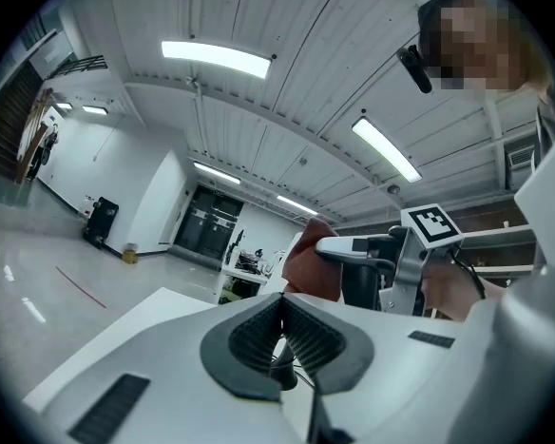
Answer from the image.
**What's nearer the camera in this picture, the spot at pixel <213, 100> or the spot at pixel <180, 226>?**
spot at pixel <213, 100>

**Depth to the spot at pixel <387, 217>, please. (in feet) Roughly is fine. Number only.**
9

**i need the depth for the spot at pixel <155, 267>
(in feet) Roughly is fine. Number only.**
8

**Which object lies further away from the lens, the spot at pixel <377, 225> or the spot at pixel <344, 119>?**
spot at pixel <377, 225>

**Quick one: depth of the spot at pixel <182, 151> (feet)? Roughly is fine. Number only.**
9

